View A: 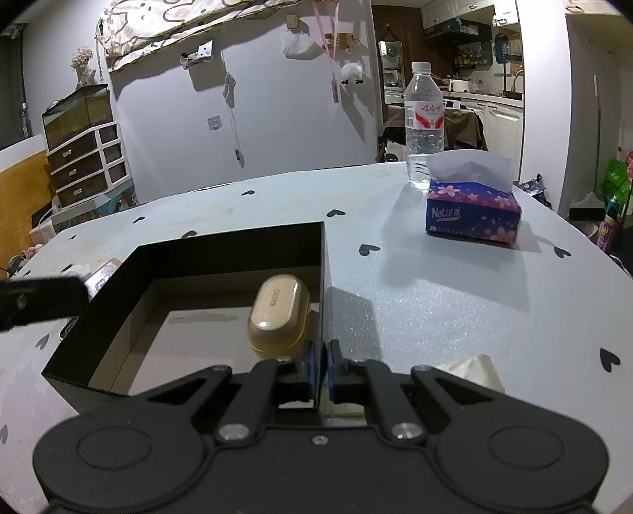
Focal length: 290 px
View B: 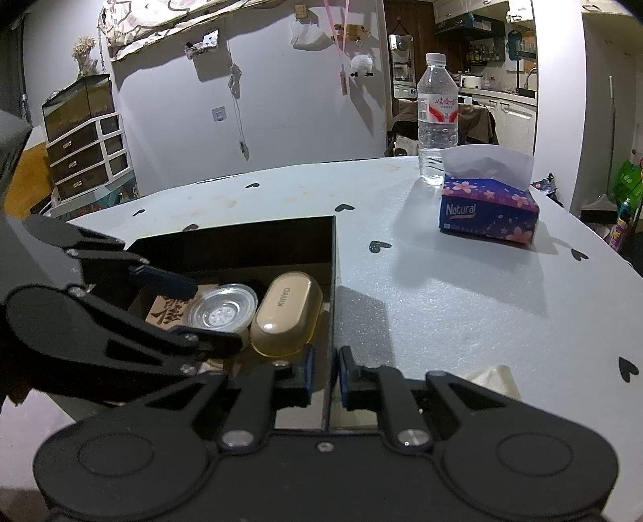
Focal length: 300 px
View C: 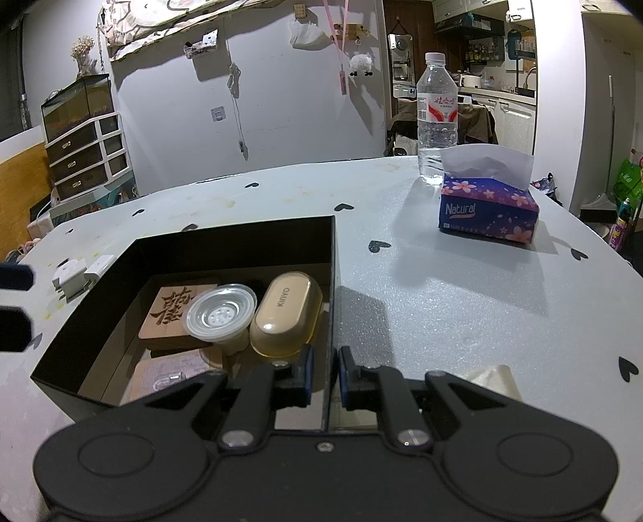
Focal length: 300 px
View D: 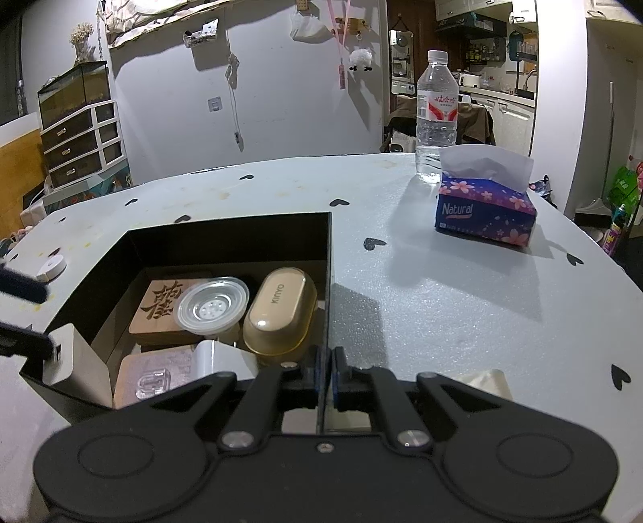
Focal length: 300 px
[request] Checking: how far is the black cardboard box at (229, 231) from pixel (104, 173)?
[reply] 110.7 centimetres
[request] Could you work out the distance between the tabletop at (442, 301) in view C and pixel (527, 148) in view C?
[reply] 192.5 centimetres
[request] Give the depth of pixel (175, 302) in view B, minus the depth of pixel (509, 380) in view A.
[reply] 6.9 centimetres
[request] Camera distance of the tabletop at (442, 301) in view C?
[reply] 24.0 centimetres
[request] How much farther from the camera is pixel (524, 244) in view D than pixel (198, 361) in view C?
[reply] 10.0 centimetres
